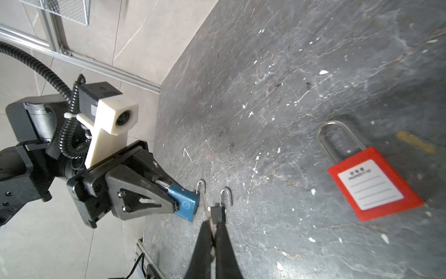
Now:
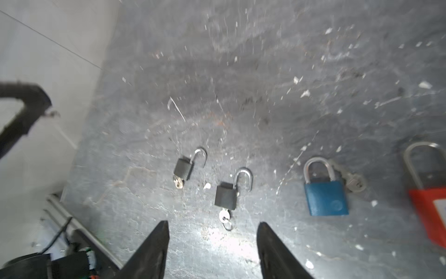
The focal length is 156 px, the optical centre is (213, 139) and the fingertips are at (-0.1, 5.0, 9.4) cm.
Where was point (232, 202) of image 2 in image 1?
[222, 218]
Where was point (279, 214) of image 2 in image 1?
[251, 221]
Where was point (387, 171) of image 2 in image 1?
[315, 157]
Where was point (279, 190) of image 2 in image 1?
[248, 199]
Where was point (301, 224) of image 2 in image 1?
[267, 226]
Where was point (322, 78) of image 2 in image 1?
[258, 97]
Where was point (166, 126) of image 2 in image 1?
[184, 169]
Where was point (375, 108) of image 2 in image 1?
[295, 106]
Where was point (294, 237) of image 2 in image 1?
[264, 241]
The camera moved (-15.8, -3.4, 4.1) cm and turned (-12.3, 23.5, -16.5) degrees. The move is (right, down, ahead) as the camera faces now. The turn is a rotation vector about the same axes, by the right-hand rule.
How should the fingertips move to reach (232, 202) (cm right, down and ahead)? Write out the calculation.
Same point in image 1: (222, 218)
Lens distortion: small
Without the rotation = (222, 218) rotated by (12.3, -23.5, 16.5) degrees = (139, 174)
Disparity in x = 139 - 232 = -93 px
Pixels from centre = 139 - 213 = -74 px
Depth = (focal length · move right - pixels from centre · move ahead) / disparity = (156 · (-15.8) - (-74) · 4.1) / (-93) = (-2464.8 - (-303.4)) / (-93) = -2161.4 / (-93) = 23.2 cm
Right of the camera ≈ 2.9 cm
Down from the camera ≈ 8.7 cm
From the fingertips = (right, down, depth) - fingertips = (2.9, 8.7, 23.2) - (-0.1, 5.0, 9.4) = (3.0, 3.7, 13.8) cm
Would closing now pinch that exact spot? no
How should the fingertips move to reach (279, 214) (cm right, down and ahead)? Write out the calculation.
Same point in image 1: (251, 221)
Lens distortion: small
Without the rotation = (251, 221) rotated by (12.3, -23.5, 16.5) degrees = (168, 181)
Disparity in x = 168 - 279 = -111 px
Pixels from centre = 168 - 213 = -45 px
Depth = (focal length · move right - pixels from centre · move ahead) / disparity = (156 · (-15.8) - (-45) · 4.1) / (-111) = (-2464.8 - (-184.5)) / (-111) = -2280.3 / (-111) = 20.5 cm
Right of the camera ≈ 8.6 cm
Down from the camera ≈ 9.2 cm
From the fingertips = (right, down, depth) - fingertips = (8.6, 9.2, 20.5) - (-0.1, 5.0, 9.4) = (8.7, 4.2, 11.1) cm
Would closing now pinch that exact spot? no
